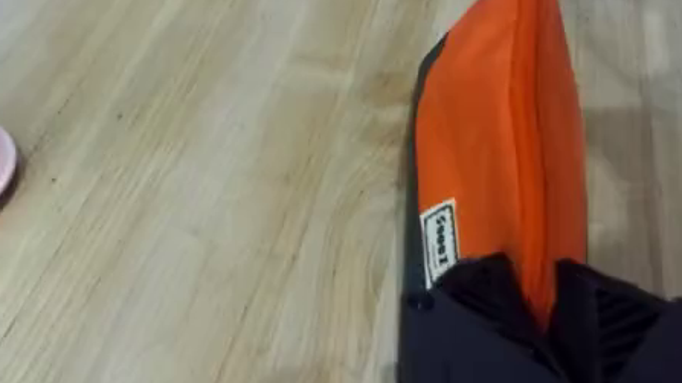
Operator: Which one is less deep in the scene, the orange fabric at pixel (507, 128) or the surface at (119, 266)?
(a) the surface at (119, 266) (b) the orange fabric at pixel (507, 128)
Robot: b
Operator: In terms of distance to the camera, which is greater: the surface at (193, 131) or the surface at (148, 301)?
(a) the surface at (148, 301) (b) the surface at (193, 131)
Robot: b
Operator: Report the depth value at the surface at (83, 289).
(a) 11 in (b) 22 in
Robot: a
